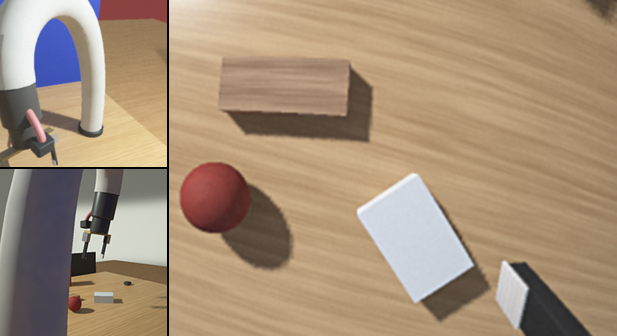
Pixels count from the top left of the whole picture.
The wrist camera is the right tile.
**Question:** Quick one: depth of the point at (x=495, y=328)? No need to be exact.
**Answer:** 10 inches

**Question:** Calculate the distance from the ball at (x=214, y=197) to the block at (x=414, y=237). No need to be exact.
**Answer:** 4 inches

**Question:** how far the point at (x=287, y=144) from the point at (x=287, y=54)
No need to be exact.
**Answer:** 2 inches

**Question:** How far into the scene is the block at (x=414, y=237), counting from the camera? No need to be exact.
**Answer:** 9 inches

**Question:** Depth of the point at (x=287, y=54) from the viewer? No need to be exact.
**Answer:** 9 inches

